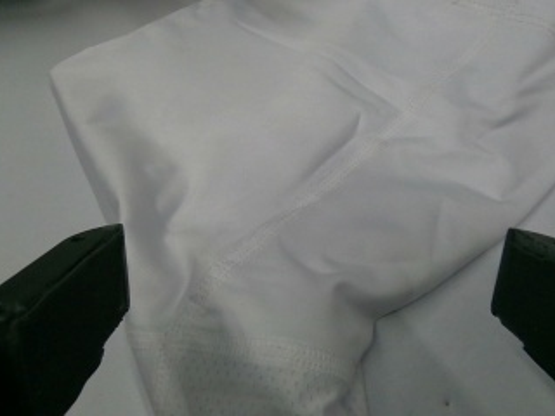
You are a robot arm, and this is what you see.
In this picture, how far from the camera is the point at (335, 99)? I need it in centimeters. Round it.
Roughly 17 cm from the viewpoint.
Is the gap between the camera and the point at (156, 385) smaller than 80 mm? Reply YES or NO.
NO
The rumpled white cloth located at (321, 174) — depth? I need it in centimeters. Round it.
15 cm or so.
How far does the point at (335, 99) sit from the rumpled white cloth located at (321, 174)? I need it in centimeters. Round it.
My estimate is 4 cm.
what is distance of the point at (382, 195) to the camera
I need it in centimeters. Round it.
About 14 cm from the camera.
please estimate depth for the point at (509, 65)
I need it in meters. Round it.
0.17 m or so.
